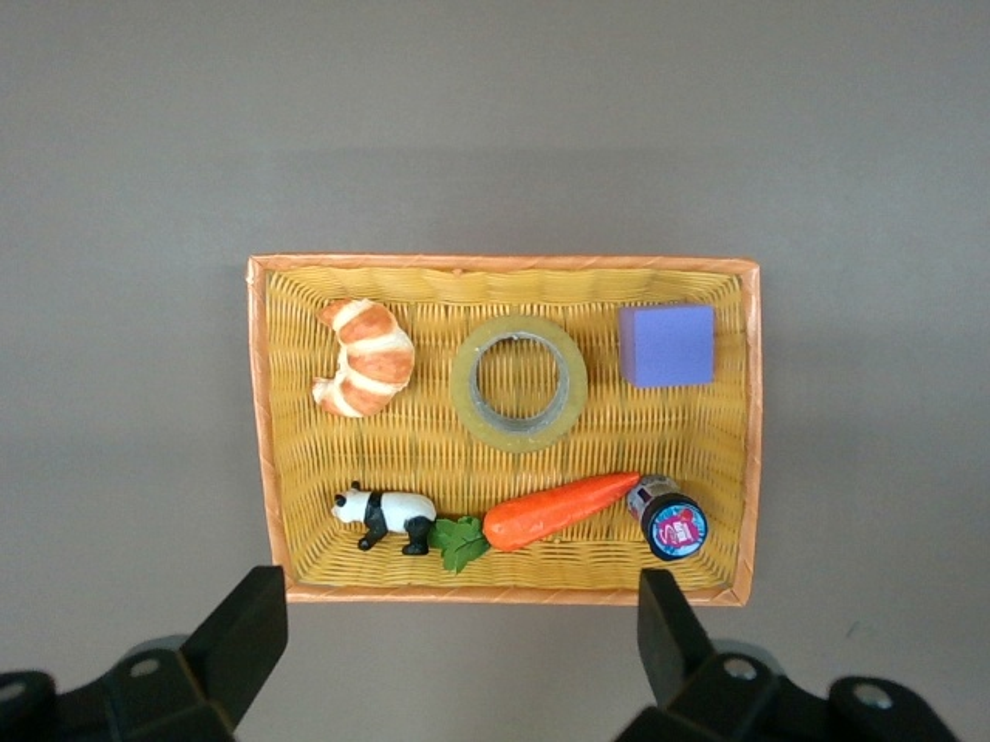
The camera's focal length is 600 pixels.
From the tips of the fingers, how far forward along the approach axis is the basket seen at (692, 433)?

Around 36.6cm

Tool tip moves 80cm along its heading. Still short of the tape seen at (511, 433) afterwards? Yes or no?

No

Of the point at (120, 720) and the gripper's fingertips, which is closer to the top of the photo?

The gripper's fingertips

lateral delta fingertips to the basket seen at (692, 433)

Right 18.0cm

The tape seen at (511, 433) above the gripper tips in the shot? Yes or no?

Yes

